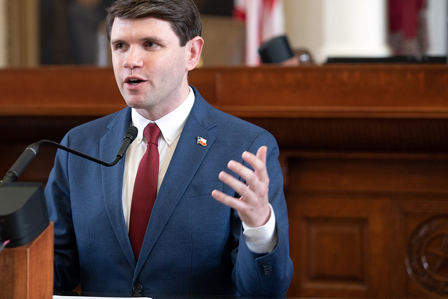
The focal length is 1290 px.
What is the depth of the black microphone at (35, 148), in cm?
259.9
